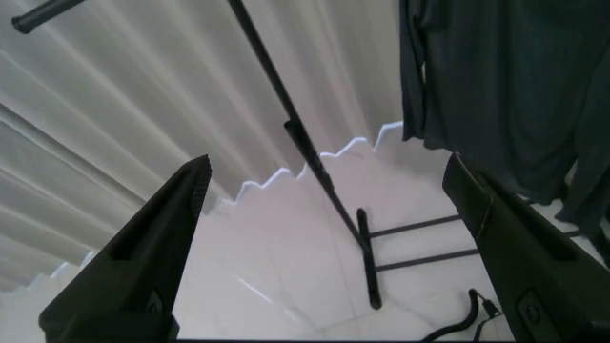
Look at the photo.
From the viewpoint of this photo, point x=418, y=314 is 40.1 in away.
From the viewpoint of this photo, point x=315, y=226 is 54.2 in away.
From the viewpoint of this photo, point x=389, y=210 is 50.9 in away.
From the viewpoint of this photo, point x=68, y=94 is 42.0 in away.
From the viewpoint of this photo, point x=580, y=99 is 19.8 in away.
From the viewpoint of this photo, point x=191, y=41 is 41.4 in away.
